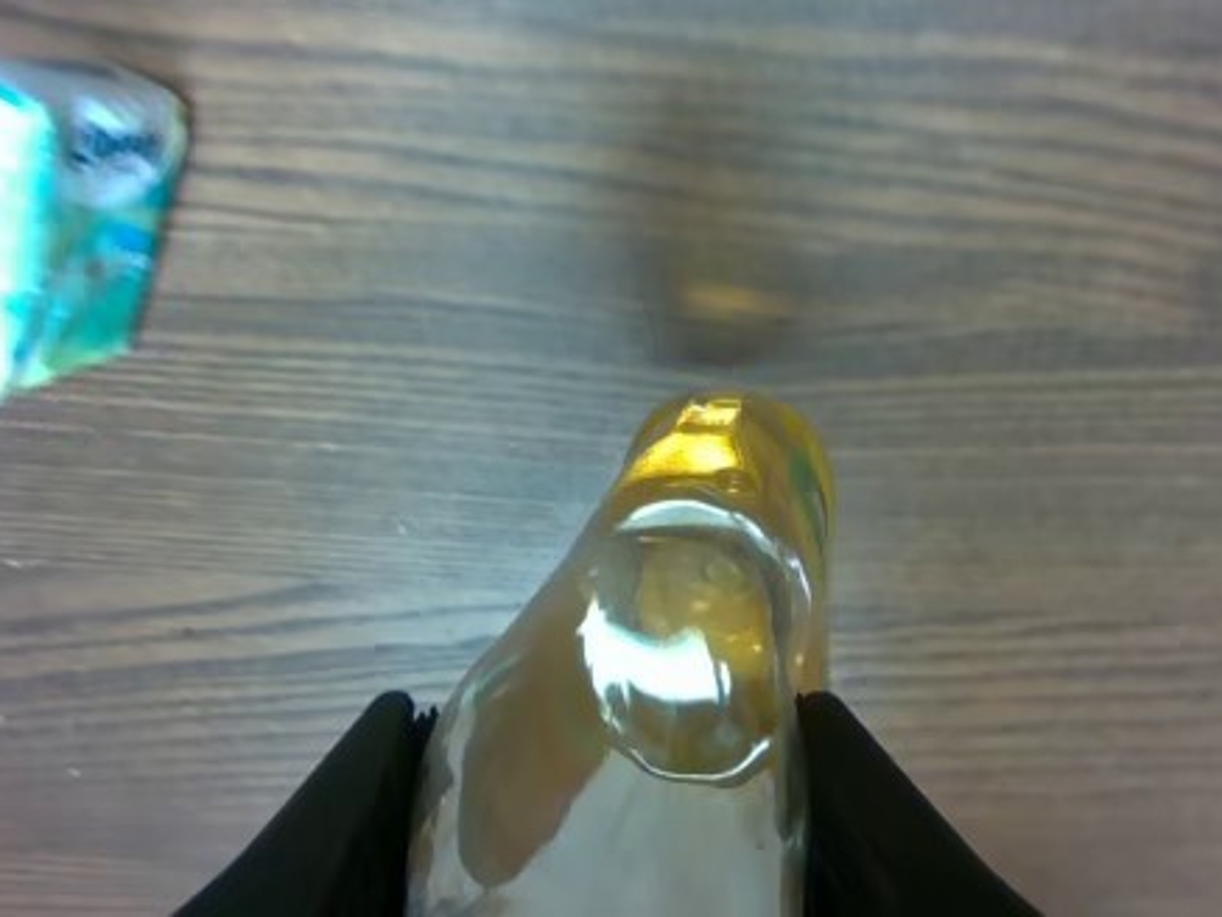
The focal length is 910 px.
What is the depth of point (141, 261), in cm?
23.3
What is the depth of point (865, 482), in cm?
26.2
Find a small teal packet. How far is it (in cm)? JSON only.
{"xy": [48, 160], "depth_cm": 18.3}
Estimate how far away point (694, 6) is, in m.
0.216
